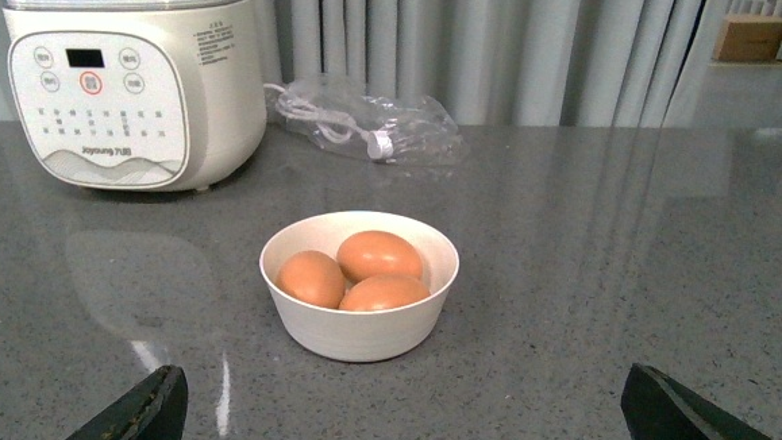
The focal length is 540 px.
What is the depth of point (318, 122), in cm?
64.8
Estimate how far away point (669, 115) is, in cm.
69.8
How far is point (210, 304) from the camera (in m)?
0.356
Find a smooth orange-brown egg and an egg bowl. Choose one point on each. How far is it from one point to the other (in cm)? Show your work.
Smooth orange-brown egg: at (384, 290), depth ≈ 29.2 cm
Egg bowl: at (342, 335), depth ≈ 28.4 cm
Gap in the image plane ≈ 3.2 cm
Depth gap = 29.2 - 28.4 = 0.8 cm
Distance = sqrt(gap in the image plane^2 + depth gap^2) = sqrt(3.2^2 + 0.8^2) = 3.3 cm
